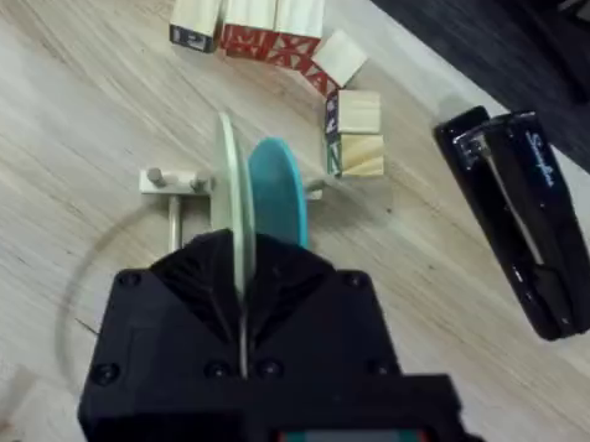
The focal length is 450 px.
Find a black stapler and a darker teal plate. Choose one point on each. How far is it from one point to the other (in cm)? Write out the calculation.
Black stapler: at (524, 219), depth ~ 31.3 cm
Darker teal plate: at (278, 199), depth ~ 23.9 cm
Gap across the image ~ 17.7 cm
Depth gap = 31.3 - 23.9 = 7.4 cm
Distance = sqrt(gap across the image**2 + depth gap**2) = sqrt(17.7**2 + 7.4**2) = 19.2 cm
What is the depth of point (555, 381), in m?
0.351
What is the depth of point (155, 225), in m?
0.319
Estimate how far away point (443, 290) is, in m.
0.343
